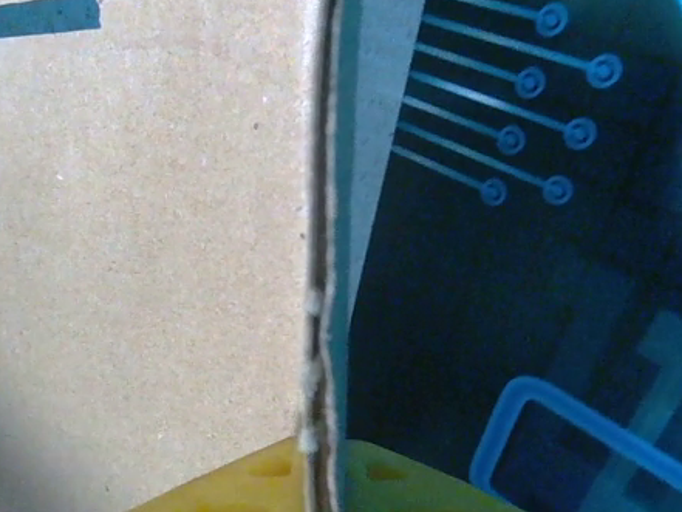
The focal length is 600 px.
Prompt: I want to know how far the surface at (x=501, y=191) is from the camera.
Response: The distance from the camera to the surface at (x=501, y=191) comes out to 398 mm.

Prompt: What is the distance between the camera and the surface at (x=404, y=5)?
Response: The estimated depth of the surface at (x=404, y=5) from the camera is 379 mm.

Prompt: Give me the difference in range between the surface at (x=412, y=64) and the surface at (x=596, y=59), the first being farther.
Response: Relative to the camera, the surface at (x=412, y=64) is deeper than the surface at (x=596, y=59) by 74 mm.

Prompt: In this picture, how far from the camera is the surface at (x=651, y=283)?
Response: The image puts the surface at (x=651, y=283) at a depth of 353 mm.

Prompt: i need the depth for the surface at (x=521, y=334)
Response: Measured from the camera, the surface at (x=521, y=334) is 419 mm away.

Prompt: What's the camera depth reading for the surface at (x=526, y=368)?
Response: Seen from the camera, the surface at (x=526, y=368) lies at a depth of 425 mm.

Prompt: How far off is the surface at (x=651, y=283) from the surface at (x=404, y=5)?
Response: Straight-line distance, the surface at (x=404, y=5) to the surface at (x=651, y=283): 225 mm.

